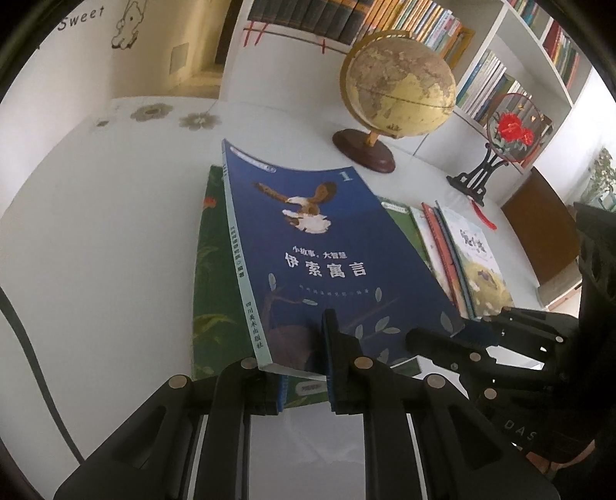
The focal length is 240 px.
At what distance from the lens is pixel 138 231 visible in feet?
0.619

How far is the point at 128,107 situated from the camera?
0.307 metres

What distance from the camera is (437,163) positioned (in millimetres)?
559

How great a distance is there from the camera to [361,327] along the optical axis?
140 millimetres

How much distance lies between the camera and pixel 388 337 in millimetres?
137

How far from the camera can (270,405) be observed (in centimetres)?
6.7

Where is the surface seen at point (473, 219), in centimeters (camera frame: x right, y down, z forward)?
(40.9, -9.0, 46.7)

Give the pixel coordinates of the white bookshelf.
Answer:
(519, 50)

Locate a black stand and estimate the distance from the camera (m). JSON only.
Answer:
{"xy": [479, 179], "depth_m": 0.506}

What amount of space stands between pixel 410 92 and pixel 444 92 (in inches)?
2.36

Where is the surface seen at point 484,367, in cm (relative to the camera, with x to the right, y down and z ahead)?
(8.8, 5.5, 8.2)

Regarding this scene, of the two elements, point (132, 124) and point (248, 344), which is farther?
point (132, 124)

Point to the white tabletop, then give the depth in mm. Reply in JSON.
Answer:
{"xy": [107, 230], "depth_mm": 175}

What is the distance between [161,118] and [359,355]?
1.485ft

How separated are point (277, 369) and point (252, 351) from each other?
71 millimetres

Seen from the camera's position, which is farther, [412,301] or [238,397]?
[412,301]

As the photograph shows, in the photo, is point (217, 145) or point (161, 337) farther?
point (217, 145)

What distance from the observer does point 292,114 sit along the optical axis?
1.446ft

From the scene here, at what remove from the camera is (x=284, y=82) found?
0.386 metres

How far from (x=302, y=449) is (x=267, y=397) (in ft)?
0.382
